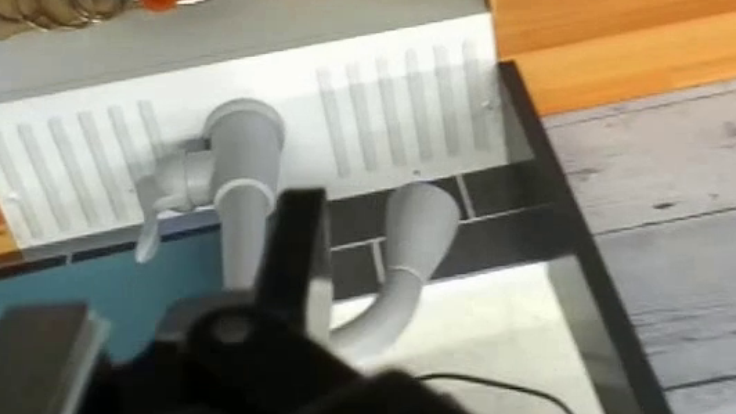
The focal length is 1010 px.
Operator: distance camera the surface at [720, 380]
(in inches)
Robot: About 18.6 inches from the camera.
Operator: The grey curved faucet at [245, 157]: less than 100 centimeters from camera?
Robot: yes
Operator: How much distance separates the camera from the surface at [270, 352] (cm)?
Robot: Approximately 11.0 centimeters.
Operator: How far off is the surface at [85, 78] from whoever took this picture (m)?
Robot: About 0.618 meters from the camera.
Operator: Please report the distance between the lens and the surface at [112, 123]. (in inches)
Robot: About 24.8 inches.
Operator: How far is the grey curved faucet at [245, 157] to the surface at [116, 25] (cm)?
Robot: That's roughly 15.0 centimeters.
